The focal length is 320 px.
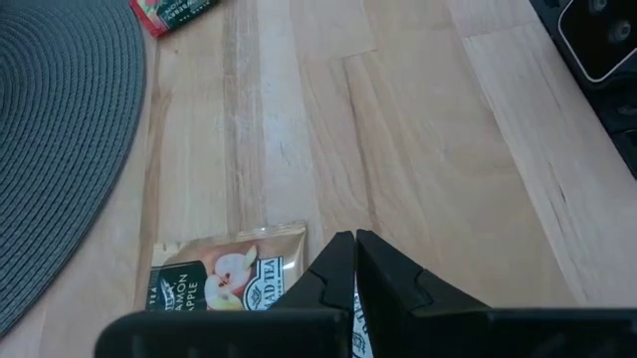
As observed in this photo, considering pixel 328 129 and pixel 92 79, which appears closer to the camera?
pixel 328 129

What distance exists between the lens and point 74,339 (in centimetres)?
14.7

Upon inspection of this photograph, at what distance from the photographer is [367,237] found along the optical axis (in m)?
0.10

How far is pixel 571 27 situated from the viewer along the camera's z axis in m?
0.15

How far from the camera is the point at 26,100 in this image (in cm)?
21.3

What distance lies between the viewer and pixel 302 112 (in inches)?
6.92

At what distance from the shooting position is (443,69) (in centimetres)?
17.2

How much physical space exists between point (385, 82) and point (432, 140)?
0.141ft

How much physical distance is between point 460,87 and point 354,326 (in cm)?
12.8

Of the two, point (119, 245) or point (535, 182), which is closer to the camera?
point (535, 182)

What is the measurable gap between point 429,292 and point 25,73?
0.29 meters

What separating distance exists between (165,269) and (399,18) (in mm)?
188

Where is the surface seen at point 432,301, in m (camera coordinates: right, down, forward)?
(0.021, 0.023, 0.061)

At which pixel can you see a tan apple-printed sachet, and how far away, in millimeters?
(227, 276), 147 millimeters

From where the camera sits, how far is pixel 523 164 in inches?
5.75

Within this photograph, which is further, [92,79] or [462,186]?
[92,79]

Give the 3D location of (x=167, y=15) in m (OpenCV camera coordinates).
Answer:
(-0.104, -0.113, 0.216)

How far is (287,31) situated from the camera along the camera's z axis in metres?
0.20
